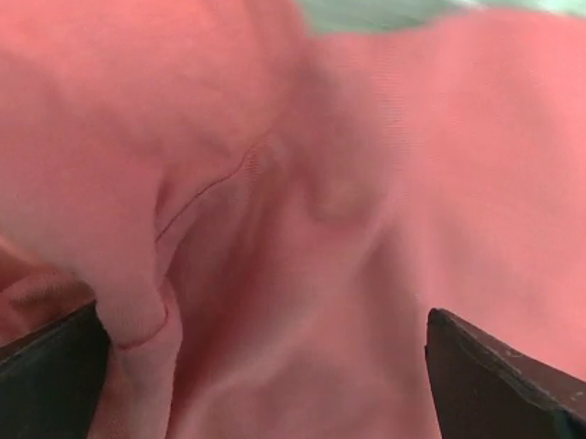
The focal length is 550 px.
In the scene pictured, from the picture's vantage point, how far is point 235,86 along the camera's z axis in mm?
150

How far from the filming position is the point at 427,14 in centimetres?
15.6

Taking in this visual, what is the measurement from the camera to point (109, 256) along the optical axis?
0.465ft

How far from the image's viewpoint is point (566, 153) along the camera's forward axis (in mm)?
188

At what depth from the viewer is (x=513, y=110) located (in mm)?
176

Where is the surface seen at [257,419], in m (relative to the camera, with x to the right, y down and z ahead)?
(-0.011, 0.062, 0.166)

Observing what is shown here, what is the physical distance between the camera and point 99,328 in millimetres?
144

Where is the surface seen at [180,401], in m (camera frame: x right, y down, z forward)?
(-0.033, 0.053, 0.157)

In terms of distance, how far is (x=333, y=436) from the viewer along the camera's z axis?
0.177 metres

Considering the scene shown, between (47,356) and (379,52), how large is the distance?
114 mm

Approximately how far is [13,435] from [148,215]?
0.064m

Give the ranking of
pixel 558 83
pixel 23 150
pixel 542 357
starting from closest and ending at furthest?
pixel 23 150
pixel 558 83
pixel 542 357

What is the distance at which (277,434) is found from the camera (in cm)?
17.0

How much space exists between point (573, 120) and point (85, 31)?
153 mm

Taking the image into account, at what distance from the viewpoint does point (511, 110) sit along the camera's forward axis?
0.176 m

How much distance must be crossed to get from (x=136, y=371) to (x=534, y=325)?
139 millimetres

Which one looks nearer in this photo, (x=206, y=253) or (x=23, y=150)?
(x=23, y=150)

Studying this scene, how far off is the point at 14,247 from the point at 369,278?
0.100 metres

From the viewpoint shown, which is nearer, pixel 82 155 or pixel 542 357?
pixel 82 155

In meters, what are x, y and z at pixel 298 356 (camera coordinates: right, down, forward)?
(0.002, 0.041, 0.164)

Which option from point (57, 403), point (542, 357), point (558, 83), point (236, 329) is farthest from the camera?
point (542, 357)

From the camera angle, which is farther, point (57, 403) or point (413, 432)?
point (413, 432)
